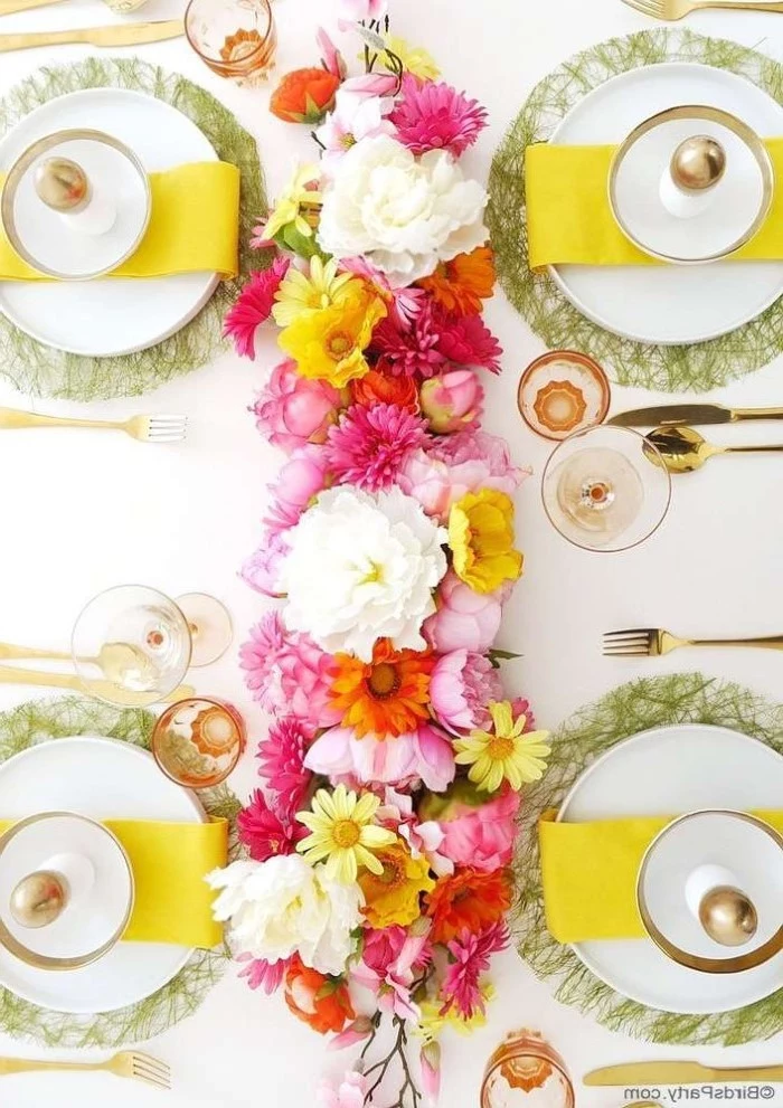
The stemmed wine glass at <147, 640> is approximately 117 mm in width.
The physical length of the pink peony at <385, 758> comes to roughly 129 mm.
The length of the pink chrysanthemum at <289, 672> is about 114 mm.
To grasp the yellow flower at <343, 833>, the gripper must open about 84 mm.
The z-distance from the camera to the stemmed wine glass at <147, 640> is 1301 mm.
